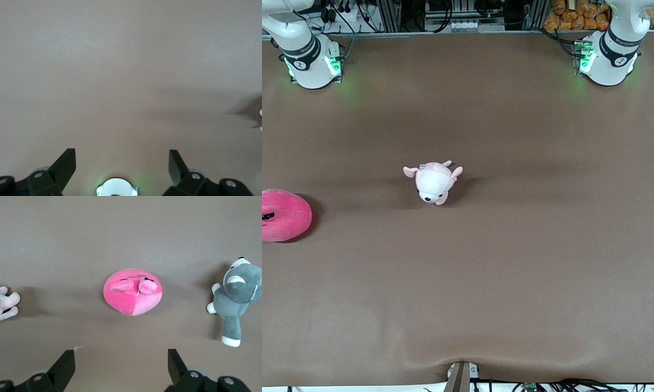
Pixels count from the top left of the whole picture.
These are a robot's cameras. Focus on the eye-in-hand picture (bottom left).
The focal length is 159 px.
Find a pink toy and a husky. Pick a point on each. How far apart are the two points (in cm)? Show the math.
Pink toy: at (133, 294), depth ≈ 43.7 cm
Husky: at (235, 296), depth ≈ 45.3 cm
Offset in the image plane ≈ 29.4 cm
Depth offset = 45.3 - 43.7 = 1.6 cm
Distance = √(offset in the image plane² + depth offset²) = √(29.4² + 1.6²) = 29.4 cm
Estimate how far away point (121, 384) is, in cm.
63.5
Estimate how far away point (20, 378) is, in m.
0.644
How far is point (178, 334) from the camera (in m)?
0.602
